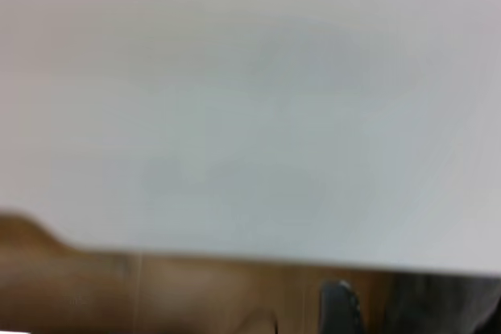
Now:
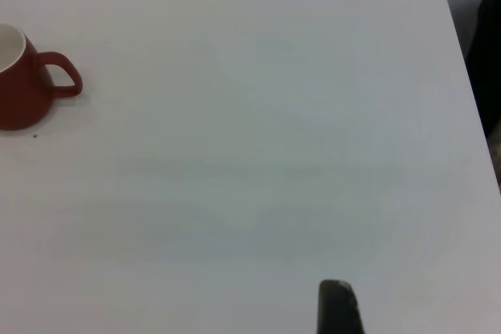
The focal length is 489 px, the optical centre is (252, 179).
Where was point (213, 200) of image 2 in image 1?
[194, 42]
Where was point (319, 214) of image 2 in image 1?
[316, 66]
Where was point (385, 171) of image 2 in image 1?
[400, 16]
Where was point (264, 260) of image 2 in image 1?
[250, 119]
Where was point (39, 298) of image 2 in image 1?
out of view
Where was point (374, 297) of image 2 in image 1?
[366, 164]
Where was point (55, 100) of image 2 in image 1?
out of view
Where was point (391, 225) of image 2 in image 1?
[396, 84]
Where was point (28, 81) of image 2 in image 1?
out of view
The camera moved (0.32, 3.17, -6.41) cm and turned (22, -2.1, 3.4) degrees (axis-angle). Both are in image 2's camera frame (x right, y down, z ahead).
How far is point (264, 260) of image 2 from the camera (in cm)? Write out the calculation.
In image 1: (250, 119)
Lens distortion: small
Without the rotation = (250, 119) rotated by (-22, 2.1, -3.4) degrees = (270, 310)
Disparity in y = 310 - 260 = 50 px
Pixels from centre = 310 - 179 = 131 px
Depth = (focal length × move down - pixels from centre × move ahead) / disparity = (489 × 3.17 - 131 × (-6.41)) / 50 = (1550.13 - (-839.71)) / 50 = 2389.84 / 50 = 47.8 cm
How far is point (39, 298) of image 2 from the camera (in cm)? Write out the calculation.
In image 1: out of view, so can't triangulate
Estimated depth ≈ 46.1 cm
